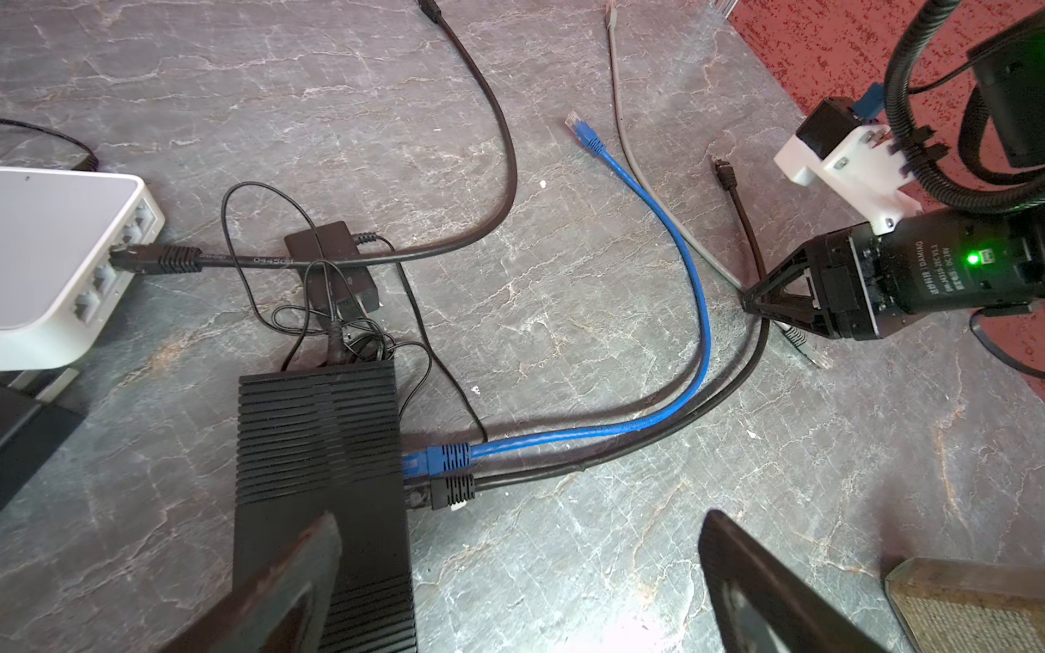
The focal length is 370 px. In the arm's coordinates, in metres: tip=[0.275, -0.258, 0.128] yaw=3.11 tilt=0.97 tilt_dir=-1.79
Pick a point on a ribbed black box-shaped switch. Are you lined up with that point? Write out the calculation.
Ribbed black box-shaped switch: pixel (323, 452)
Spot straight below the gripper: (455, 533)
Offset right in the image ≈ -0.067 m
Offset up in the image ≈ 0.031 m
Image right, in the arm's axes = (cos(yaw), sin(yaw)) = (cos(3.11), sin(3.11)) = (-1.000, 0.032)
Image up, in the arm's axes = (-sin(yaw), cos(yaw)) = (-0.032, -1.000)
Move = offset right * image right + offset up * image up = -0.067 * (-1.000, 0.032) + 0.031 * (-0.032, -1.000) = (0.066, -0.033) m
Target = tip + move = (0.275, -0.258) + (0.066, -0.033) = (0.341, -0.291) m
Distance to move = sqrt(0.066^2 + (-0.033)^2) = 0.074 m
Lined up (within 0.02 m)? 0.074 >= 0.02, so no
